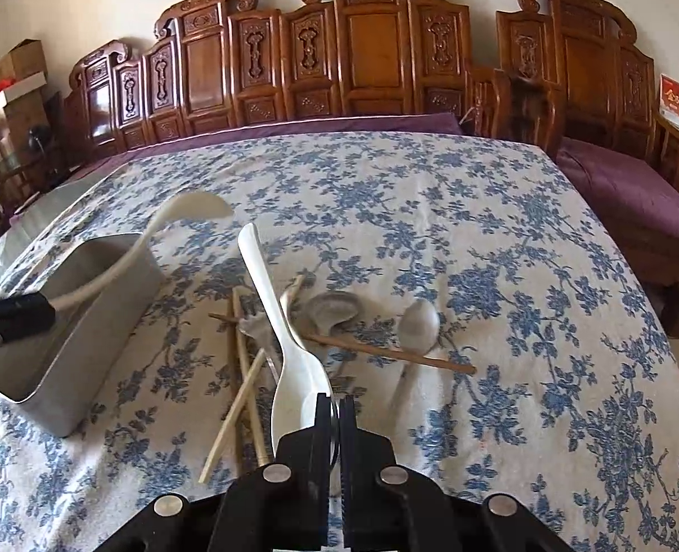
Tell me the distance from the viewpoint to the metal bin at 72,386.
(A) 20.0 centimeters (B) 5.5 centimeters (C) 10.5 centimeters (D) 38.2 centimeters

A

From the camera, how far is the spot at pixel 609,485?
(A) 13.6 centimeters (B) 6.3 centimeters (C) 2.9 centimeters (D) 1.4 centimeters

A

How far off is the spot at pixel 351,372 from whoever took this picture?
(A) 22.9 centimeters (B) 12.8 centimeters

A

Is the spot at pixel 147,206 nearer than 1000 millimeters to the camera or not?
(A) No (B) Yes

B

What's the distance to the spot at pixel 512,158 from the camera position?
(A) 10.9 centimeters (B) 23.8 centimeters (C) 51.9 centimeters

C

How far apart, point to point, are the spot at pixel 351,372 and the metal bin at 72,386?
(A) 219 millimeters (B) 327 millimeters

A

